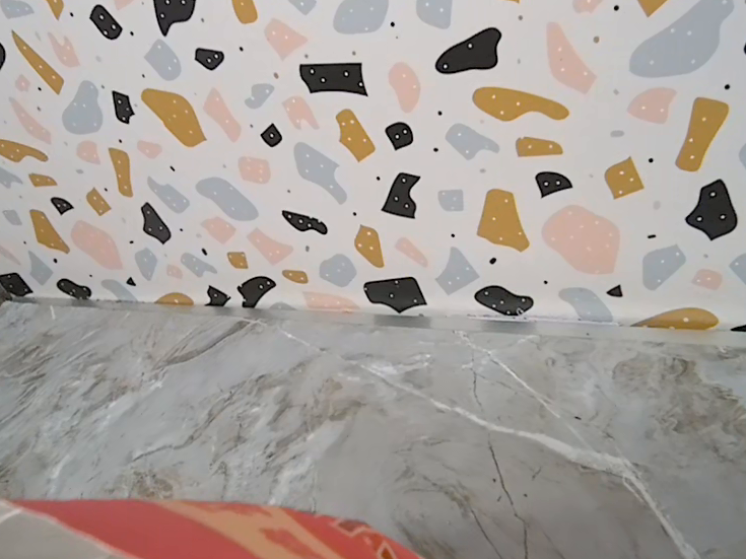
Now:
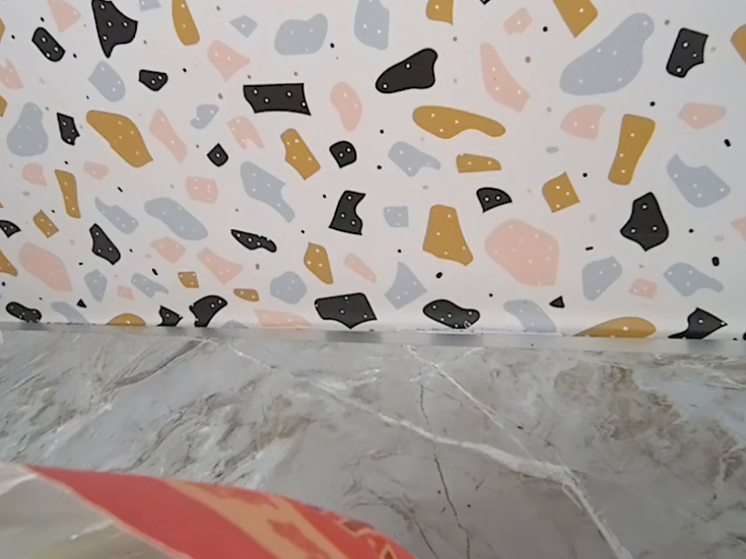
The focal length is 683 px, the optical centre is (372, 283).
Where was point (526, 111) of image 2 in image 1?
[591, 93]
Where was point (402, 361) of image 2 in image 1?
[454, 347]
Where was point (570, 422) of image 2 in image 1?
[630, 414]
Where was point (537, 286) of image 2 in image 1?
[594, 274]
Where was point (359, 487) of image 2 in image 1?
[413, 473]
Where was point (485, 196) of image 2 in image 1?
[545, 180]
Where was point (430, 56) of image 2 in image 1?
[494, 35]
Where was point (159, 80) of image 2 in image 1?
[216, 59]
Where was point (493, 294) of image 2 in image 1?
[548, 281]
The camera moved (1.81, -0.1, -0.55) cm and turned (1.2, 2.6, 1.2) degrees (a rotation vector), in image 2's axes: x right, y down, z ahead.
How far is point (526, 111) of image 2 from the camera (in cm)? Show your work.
In image 1: (591, 93)
Lens distortion: small, but non-square pixels can throw off triangulation
Estimated depth ~ 47.7 cm
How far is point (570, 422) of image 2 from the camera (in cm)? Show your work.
In image 1: (630, 414)
Lens distortion: small, but non-square pixels can throw off triangulation
Estimated depth ~ 47.3 cm
